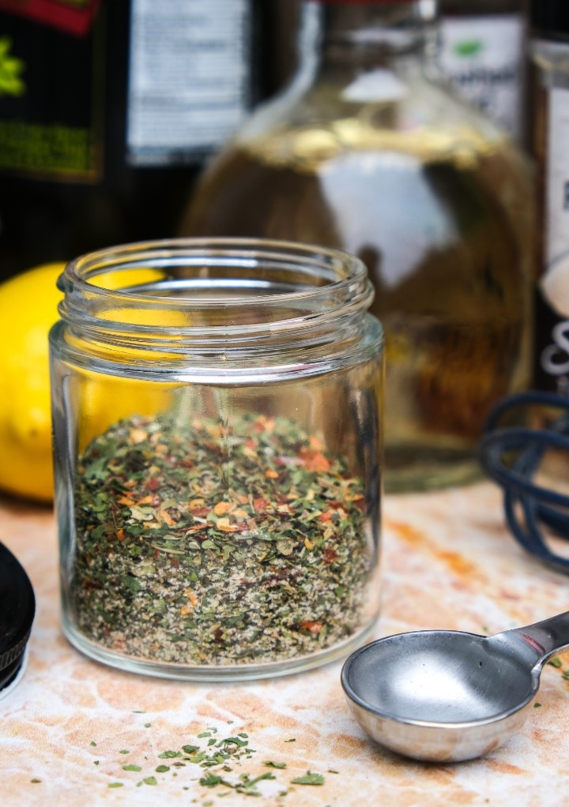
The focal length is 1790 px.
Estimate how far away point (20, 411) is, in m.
0.385
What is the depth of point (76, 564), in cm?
32.7
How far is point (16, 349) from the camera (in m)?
0.388
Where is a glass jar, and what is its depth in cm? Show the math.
Pixel: (218, 455)
Edges: (218, 239), (221, 677)
Size in the image = √((221 - 218)² + (677 - 239)²) = 438 px
Actual size ≈ 7.9 cm
Distance = focal length × actual size / size in the image = 1790 × 7.9 / 438 = 32.3 cm
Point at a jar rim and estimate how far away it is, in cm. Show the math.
Pixel: (220, 315)
Edges: (60, 307), (367, 307)
Size in the image = 367 - 60 = 307 px
Actual size ≈ 5.5 cm
Distance = focal length × actual size / size in the image = 1790 × 5.5 / 307 = 32.1 cm
